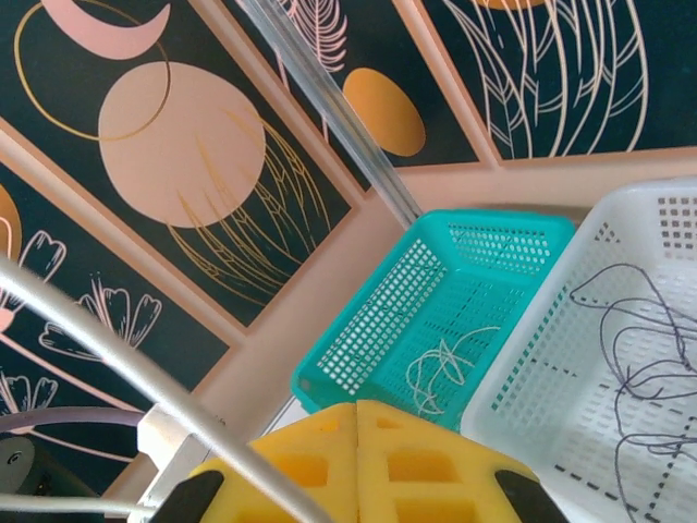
How far away does the spot at pixel (547, 31) sit from the point where this was shot? Round it. -> 0.45 meters
Which is nearer in depth, the spot at pixel (352, 28) or the spot at pixel (282, 381)? -> The spot at pixel (352, 28)
Measure how far the spot at pixel (547, 31) and the spot at pixel (233, 134) are from each other. Round it. -> 0.48 meters
Is the spot at pixel (233, 134) more in the foreground than the spot at pixel (46, 361)? Yes or no? -> No
